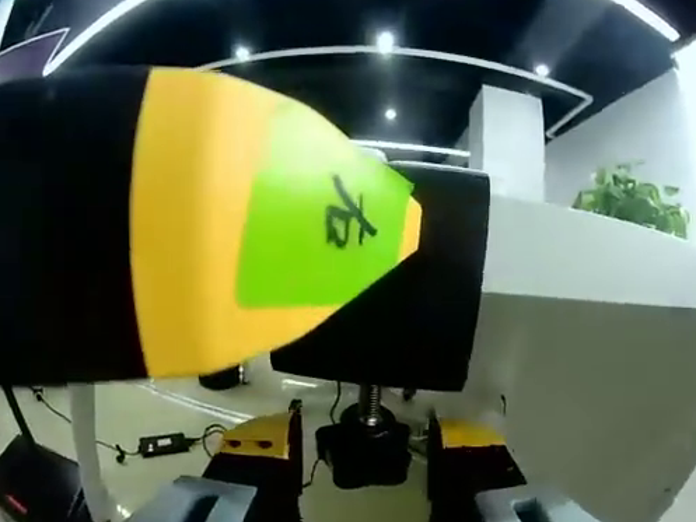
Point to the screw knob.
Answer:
[367, 445]

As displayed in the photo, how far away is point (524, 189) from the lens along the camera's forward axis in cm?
265.1

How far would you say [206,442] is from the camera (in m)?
0.81

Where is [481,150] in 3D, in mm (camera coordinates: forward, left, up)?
(2796, -1409, 1212)

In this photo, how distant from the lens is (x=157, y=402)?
97.3 centimetres

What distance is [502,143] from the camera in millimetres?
2658

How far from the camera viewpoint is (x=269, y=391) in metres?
1.26

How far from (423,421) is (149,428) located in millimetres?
1115

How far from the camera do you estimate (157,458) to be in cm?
65.6

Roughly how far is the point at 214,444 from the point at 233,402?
30.9 centimetres

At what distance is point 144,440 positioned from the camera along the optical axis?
2.304 feet

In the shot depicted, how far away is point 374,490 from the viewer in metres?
0.69

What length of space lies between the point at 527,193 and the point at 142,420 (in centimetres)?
352.4

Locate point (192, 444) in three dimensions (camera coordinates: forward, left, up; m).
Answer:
(0.784, 0.561, -0.631)
